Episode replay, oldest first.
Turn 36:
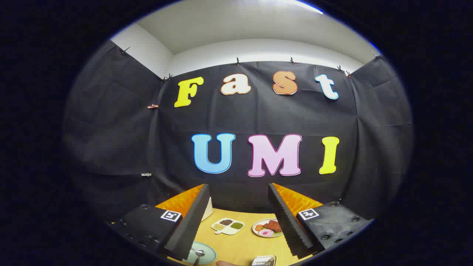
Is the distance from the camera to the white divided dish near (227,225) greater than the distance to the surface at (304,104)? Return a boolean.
false

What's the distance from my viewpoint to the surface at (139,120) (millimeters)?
832

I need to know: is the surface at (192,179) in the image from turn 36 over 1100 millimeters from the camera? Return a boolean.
false

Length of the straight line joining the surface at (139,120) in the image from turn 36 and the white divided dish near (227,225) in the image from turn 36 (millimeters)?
1190

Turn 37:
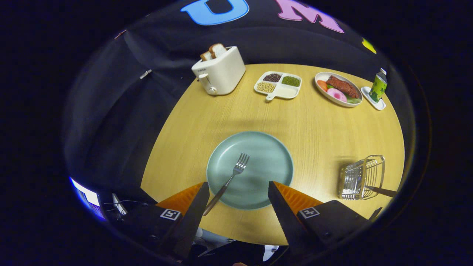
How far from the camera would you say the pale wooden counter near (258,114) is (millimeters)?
355

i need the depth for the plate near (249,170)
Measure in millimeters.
278

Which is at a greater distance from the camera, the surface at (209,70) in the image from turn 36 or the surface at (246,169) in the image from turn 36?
surface at (209,70) in the image from turn 36

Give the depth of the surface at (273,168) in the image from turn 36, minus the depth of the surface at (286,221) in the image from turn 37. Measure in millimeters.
694

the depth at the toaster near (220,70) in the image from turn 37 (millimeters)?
339

